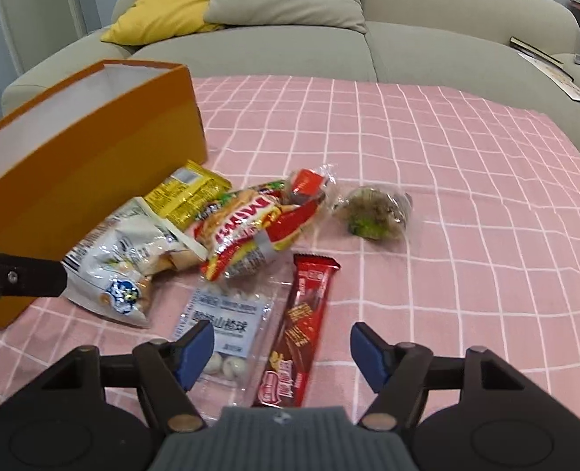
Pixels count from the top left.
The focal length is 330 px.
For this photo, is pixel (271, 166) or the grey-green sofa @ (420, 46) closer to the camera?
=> Pixel (271, 166).
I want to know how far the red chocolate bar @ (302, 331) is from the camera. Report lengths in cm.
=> Around 19.7 cm.
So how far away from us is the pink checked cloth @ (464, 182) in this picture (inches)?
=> Around 12.1 in.
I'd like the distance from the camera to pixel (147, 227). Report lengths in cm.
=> Around 23.0 cm.
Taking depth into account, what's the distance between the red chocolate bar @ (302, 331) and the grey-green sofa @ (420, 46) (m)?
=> Around 0.759 m.
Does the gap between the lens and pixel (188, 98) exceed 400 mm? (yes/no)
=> No.
